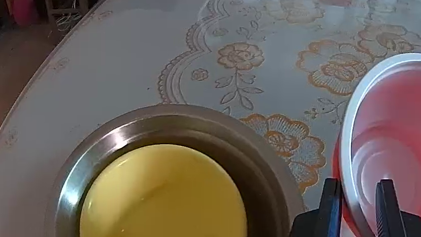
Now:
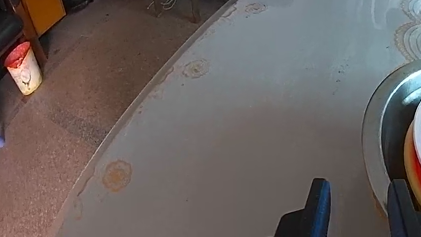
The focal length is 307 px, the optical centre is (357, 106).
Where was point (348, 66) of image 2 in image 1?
[106, 116]
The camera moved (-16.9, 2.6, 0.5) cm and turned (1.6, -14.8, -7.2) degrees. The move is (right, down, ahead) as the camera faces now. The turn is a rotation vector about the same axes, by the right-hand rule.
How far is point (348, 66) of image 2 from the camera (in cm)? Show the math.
Match in image 1: (106, 116)
Lens distortion: too large to triangulate
Depth ≈ 27.3 cm
